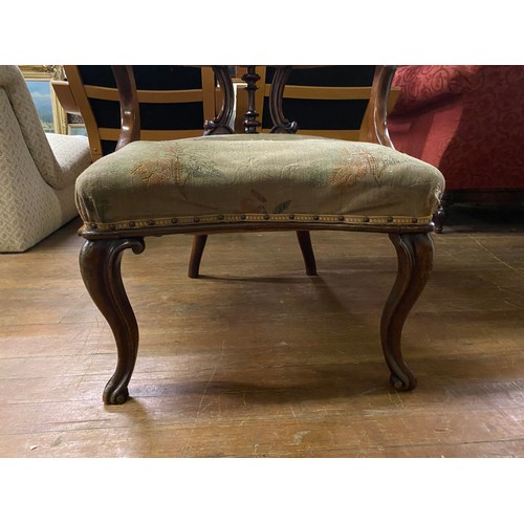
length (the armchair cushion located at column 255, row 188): 52.7 cm
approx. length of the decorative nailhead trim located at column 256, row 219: 50.1 cm
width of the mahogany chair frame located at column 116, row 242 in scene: 53.5 cm
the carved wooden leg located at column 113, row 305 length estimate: 24.3 cm
